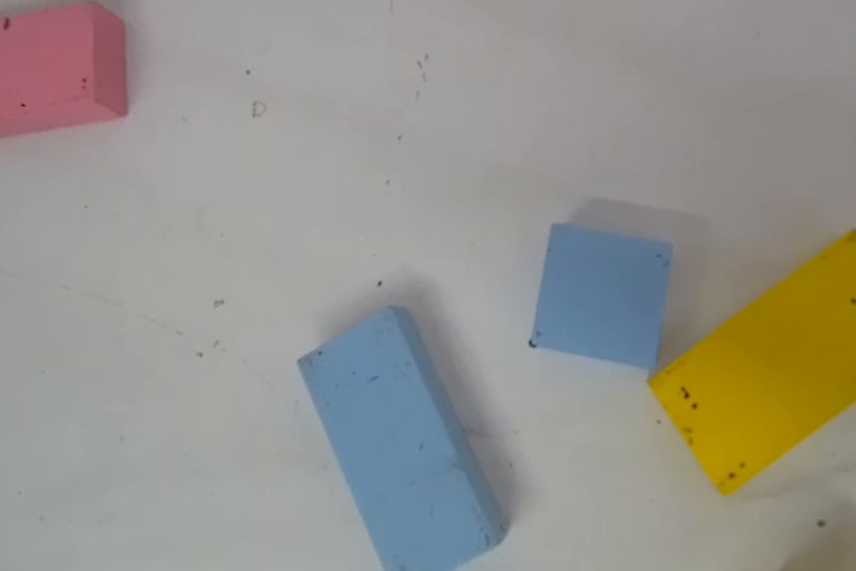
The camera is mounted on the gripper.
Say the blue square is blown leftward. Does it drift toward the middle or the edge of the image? The middle.
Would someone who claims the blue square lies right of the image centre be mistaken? No.
